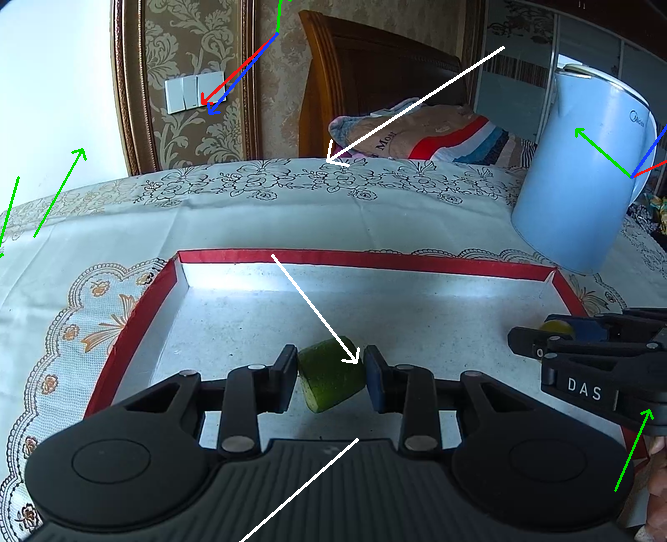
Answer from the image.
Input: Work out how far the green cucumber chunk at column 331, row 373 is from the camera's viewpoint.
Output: 138 millimeters
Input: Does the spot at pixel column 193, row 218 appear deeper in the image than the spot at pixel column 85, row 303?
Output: Yep
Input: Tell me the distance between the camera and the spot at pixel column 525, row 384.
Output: 176 millimeters
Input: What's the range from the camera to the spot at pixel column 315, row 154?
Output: 1091 millimeters
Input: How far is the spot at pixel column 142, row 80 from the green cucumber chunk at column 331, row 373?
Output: 760 millimeters
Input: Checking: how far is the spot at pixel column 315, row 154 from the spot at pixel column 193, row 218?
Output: 871 millimeters
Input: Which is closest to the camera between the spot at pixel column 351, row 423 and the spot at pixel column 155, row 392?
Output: The spot at pixel column 155, row 392
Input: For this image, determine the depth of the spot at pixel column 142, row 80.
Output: 517 millimeters
